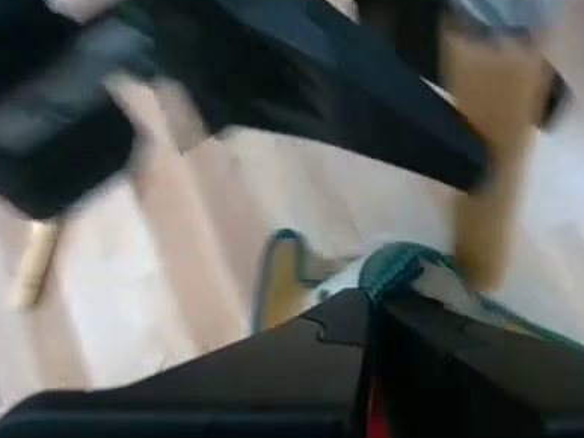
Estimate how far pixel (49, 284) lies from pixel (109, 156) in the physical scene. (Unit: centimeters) They're about 27 centimeters apart.
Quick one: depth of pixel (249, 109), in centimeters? It's roughly 12 centimeters from the lens.
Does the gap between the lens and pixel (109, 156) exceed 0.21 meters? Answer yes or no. no
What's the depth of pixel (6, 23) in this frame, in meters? Approximately 0.11 meters.
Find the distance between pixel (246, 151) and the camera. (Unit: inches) About 12 inches from the camera.
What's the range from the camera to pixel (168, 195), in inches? 13 inches.
